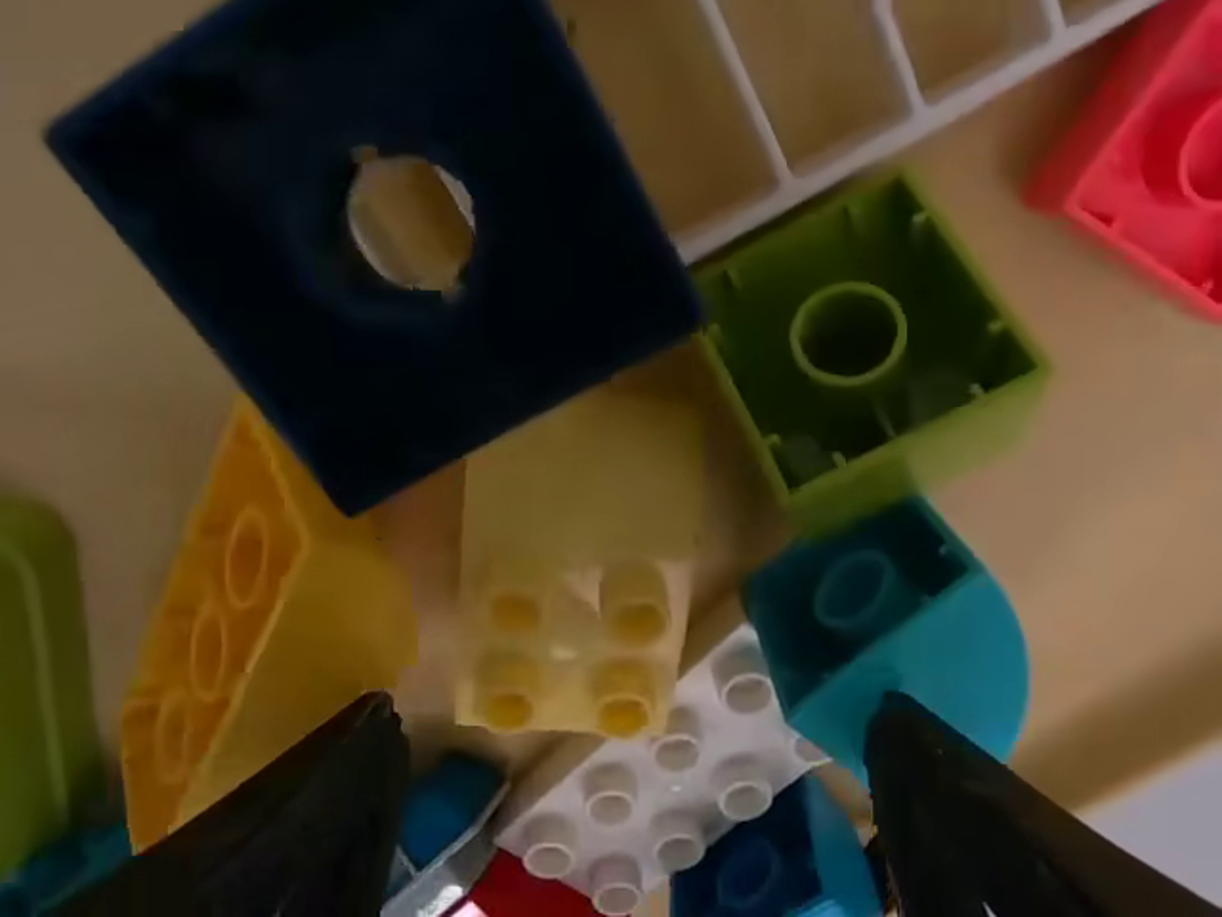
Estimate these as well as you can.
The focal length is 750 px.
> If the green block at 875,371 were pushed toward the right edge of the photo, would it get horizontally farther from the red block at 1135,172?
no
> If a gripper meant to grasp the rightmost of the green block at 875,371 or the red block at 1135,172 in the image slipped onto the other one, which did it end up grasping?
the green block
